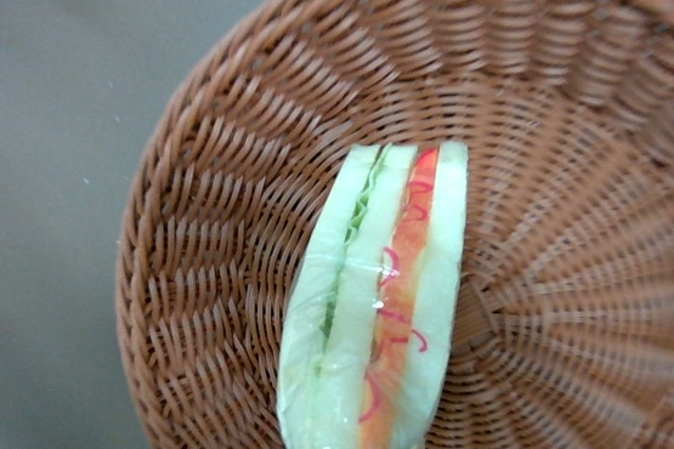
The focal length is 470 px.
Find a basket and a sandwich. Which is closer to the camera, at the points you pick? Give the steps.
Basket: at (582, 226), depth ≈ 20.8 cm
Sandwich: at (371, 346), depth ≈ 13.2 cm
Depths: 13.2 < 20.8
Closer: sandwich
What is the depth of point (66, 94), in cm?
25.0
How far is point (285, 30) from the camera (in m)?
0.18
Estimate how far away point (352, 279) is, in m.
0.14
